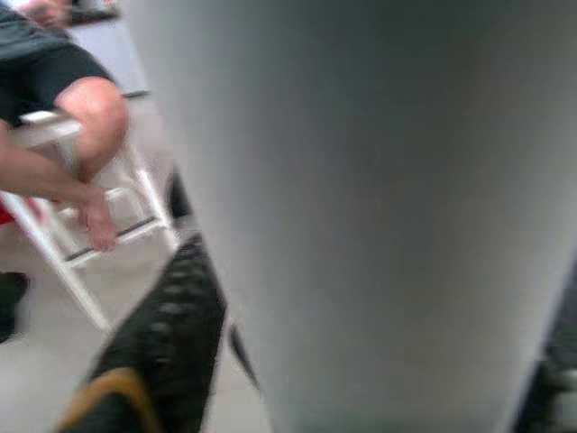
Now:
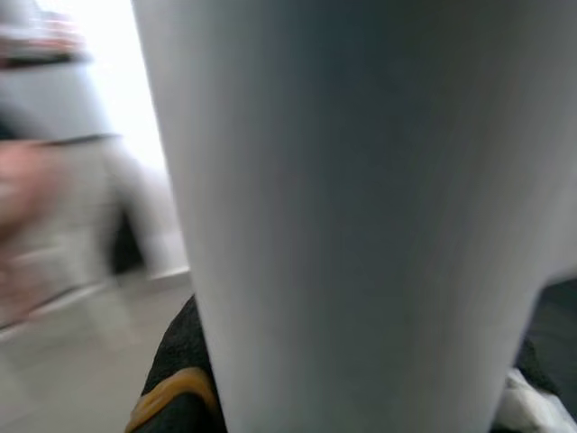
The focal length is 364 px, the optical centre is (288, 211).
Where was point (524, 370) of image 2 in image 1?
on the gripper
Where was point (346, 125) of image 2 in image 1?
out of view
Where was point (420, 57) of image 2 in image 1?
out of view
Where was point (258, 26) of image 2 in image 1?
out of view
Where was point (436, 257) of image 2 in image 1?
out of view
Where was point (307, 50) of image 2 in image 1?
out of view
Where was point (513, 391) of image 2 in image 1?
out of view
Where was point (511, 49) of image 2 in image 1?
out of view
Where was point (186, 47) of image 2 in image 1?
out of view
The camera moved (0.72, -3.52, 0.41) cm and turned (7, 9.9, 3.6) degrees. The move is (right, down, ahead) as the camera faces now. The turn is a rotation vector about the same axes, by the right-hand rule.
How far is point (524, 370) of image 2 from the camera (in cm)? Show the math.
Match in image 1: it moves with the camera, so can't triangulate
Depth ≈ 6.4 cm
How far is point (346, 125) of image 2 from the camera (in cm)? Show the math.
Match in image 1: out of view, so can't triangulate
Depth ≈ 4.3 cm
